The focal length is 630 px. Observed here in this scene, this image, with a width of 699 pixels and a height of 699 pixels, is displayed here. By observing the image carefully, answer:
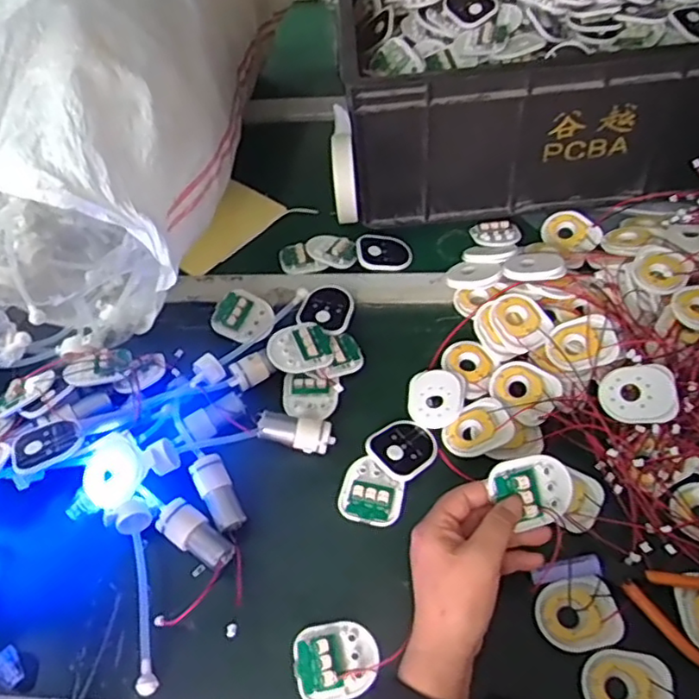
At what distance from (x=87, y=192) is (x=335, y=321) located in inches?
9.57

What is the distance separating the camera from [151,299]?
0.602 metres

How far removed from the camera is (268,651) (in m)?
0.462

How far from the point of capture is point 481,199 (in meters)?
0.652

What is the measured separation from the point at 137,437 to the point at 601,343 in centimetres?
39.9

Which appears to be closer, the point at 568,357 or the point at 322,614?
the point at 322,614

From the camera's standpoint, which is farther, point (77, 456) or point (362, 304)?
point (362, 304)

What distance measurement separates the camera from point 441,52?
0.682 meters

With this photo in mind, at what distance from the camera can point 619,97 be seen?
1.789 ft

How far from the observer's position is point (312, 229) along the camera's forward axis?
2.267 ft

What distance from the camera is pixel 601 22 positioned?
2.157 feet

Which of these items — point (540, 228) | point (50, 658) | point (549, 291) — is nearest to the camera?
point (50, 658)

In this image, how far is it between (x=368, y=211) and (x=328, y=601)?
1.252 feet

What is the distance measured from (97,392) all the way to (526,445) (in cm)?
38.0

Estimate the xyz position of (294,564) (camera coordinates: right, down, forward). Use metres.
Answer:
(-0.043, 0.171, 0.501)

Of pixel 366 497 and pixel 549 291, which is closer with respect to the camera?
pixel 366 497

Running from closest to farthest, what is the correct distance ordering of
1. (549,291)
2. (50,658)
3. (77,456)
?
(50,658) < (77,456) < (549,291)

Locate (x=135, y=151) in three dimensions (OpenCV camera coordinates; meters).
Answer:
(-0.193, -0.179, 0.570)

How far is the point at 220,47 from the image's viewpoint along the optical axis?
2.221 ft

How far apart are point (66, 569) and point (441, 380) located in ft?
1.128

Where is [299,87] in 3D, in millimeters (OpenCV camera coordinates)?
(-84, -435, 1049)

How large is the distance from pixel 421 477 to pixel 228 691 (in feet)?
0.689

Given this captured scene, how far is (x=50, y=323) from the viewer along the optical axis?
623 mm
